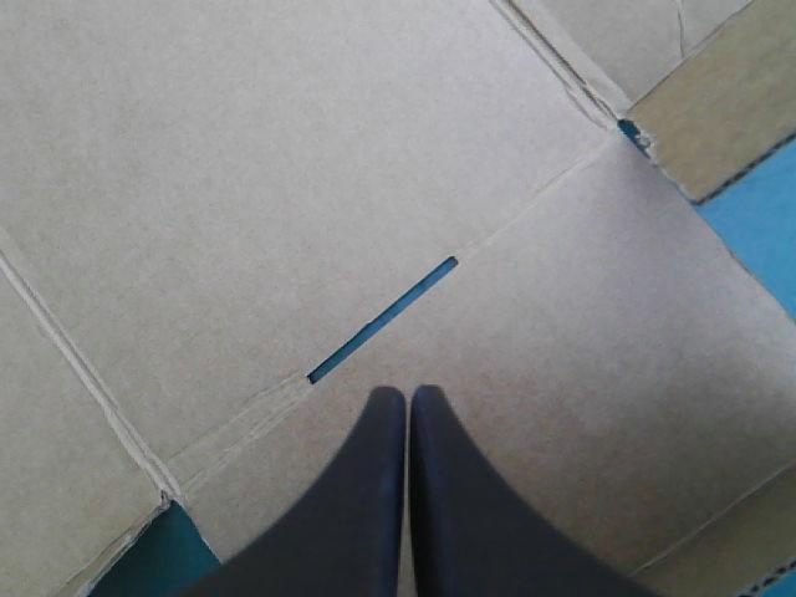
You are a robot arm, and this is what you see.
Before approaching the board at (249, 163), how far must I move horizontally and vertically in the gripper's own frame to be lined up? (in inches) To line the gripper up with the board at (249, 163) in its own frame, it should move 1.9 inches left and 1.4 inches up.
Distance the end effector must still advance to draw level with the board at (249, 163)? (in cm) About 9.4 centimetres, forward only.
